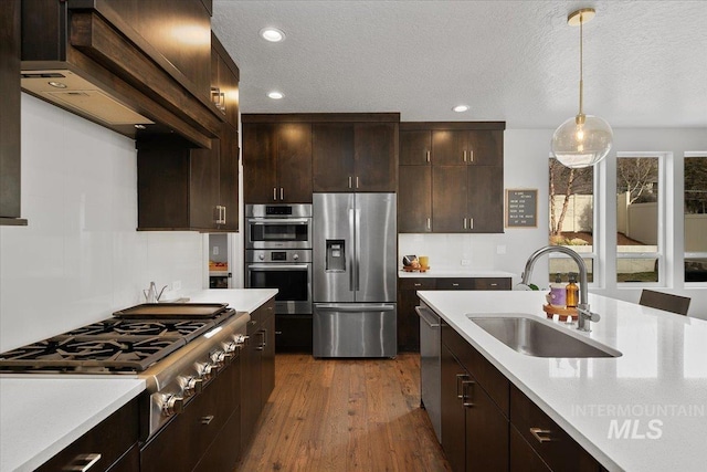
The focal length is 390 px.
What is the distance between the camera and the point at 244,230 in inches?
168

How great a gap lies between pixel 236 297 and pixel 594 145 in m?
2.42

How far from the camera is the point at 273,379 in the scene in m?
3.03

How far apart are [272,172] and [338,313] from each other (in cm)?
170

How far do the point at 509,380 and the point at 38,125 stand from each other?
1.93m

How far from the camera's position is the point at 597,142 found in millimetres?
2271

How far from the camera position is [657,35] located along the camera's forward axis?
259 cm

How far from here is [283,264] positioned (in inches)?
166

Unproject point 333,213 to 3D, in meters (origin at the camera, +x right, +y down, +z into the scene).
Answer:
(-0.22, -0.24, 4.18)

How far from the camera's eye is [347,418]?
277cm

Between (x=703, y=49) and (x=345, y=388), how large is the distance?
372cm

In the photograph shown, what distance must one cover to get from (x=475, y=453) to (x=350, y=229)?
2794 mm

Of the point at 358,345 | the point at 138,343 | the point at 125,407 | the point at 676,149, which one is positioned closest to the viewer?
the point at 125,407

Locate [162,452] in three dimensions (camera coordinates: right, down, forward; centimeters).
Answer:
(-60, 68, 123)

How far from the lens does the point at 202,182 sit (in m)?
2.29

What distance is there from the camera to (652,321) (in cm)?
180

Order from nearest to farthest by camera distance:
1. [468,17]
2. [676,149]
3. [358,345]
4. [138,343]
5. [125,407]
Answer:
[125,407] < [138,343] < [468,17] < [358,345] < [676,149]

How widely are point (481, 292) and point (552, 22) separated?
179 cm

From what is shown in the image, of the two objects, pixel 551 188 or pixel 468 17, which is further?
pixel 551 188

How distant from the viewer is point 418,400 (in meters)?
3.08

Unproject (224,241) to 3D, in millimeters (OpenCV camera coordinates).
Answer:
(-1814, 78, 5508)

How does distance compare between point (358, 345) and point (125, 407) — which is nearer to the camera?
point (125, 407)

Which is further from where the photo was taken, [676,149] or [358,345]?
[676,149]
